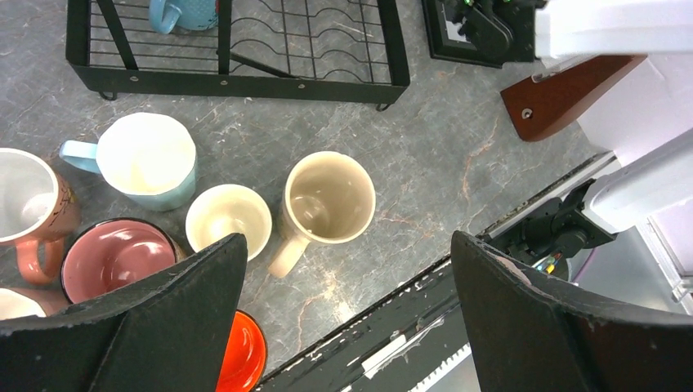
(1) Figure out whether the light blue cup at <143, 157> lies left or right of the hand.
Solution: Left.
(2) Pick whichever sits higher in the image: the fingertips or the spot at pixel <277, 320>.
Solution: The fingertips.
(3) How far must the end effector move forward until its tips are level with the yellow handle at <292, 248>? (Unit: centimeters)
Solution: 9.5 cm.
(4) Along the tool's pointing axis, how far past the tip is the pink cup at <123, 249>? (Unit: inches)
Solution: 4.8 in.
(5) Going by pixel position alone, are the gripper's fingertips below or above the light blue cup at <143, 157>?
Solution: Below.
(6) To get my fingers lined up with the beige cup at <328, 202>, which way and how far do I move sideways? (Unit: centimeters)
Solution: 2.8 cm to the left.
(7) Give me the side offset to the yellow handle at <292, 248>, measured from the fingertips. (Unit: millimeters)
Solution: 54 mm to the left.
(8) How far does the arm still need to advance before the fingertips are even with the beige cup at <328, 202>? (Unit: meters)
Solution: 0.207 m.
